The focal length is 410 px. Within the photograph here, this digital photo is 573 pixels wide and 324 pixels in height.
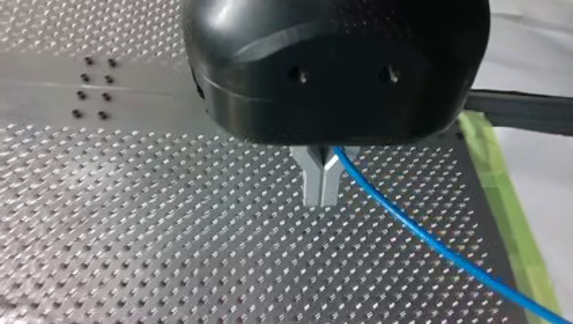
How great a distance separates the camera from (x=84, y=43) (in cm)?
57.2

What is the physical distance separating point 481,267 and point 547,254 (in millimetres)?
109

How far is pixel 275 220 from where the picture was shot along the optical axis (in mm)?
495

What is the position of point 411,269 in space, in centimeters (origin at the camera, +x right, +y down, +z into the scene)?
(14.4, 11.3, 49.1)

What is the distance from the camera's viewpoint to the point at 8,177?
460mm

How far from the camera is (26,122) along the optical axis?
497 millimetres

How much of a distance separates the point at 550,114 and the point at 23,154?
30.47 inches

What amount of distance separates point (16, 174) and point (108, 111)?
0.13 metres

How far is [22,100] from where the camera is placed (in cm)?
51.0

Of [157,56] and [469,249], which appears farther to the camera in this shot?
[157,56]

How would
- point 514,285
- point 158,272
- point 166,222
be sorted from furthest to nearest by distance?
1. point 514,285
2. point 166,222
3. point 158,272

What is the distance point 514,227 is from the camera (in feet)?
1.83

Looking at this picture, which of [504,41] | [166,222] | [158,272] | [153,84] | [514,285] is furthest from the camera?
[504,41]

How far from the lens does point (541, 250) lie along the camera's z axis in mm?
549

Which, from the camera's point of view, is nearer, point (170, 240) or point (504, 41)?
point (170, 240)

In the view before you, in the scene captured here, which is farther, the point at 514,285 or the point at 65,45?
the point at 65,45

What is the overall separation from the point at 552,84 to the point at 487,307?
459 mm

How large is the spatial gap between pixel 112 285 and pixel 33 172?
0.17 meters

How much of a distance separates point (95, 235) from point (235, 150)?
0.628 feet

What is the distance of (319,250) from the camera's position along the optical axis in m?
0.48

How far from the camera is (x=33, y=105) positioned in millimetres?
509

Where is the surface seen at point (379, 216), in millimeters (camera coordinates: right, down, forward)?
(112, 54, 523)

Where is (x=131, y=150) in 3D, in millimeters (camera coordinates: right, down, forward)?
(-195, -30, 504)
